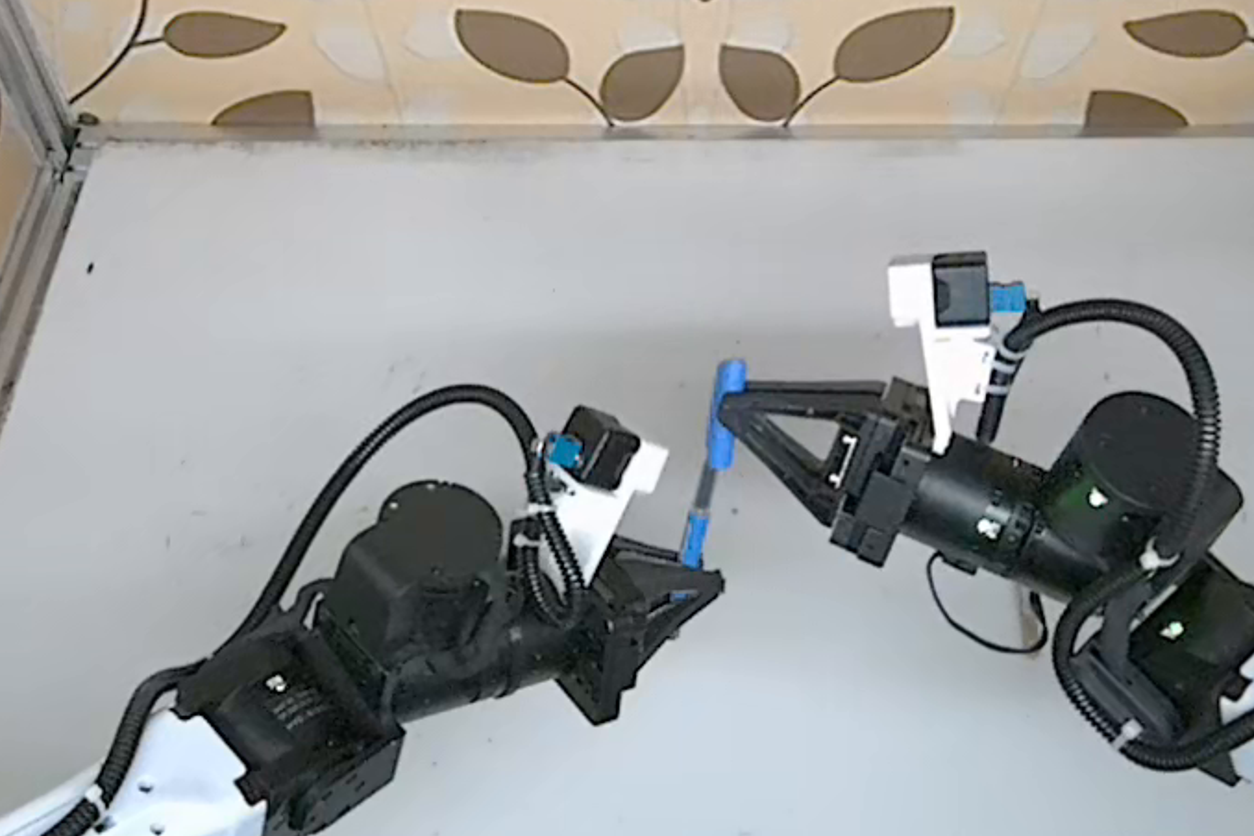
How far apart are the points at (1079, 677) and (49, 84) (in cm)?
100.7
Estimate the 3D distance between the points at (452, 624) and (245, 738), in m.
0.097
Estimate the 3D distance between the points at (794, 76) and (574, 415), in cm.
62.8
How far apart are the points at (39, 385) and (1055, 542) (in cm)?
80.7
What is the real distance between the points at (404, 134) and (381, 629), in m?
0.727
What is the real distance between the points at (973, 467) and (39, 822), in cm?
42.5
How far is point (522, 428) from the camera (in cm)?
67.3
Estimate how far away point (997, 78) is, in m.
1.218
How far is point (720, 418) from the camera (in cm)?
68.2
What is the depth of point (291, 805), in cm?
56.0
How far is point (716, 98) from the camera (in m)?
1.237
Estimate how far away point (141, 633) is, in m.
0.640
